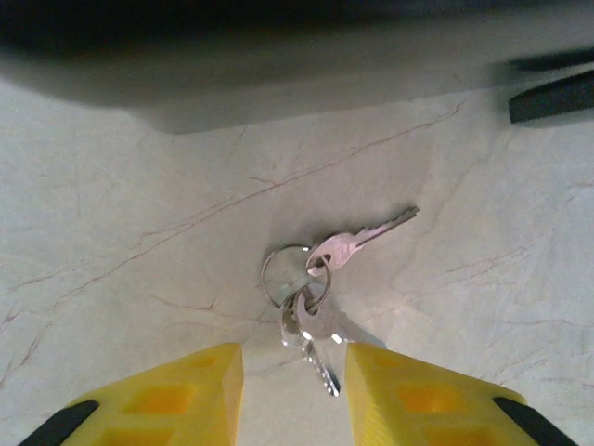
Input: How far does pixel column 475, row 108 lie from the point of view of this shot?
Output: roughly 11.2 centimeters
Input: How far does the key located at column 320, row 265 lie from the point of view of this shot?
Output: roughly 10.8 centimeters
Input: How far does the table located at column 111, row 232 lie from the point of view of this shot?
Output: roughly 9.4 centimeters
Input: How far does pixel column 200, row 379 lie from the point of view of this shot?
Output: roughly 7.1 centimeters
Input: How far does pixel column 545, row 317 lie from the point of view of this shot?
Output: roughly 13.4 centimeters
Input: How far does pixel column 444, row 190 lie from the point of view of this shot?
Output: roughly 11.4 centimeters
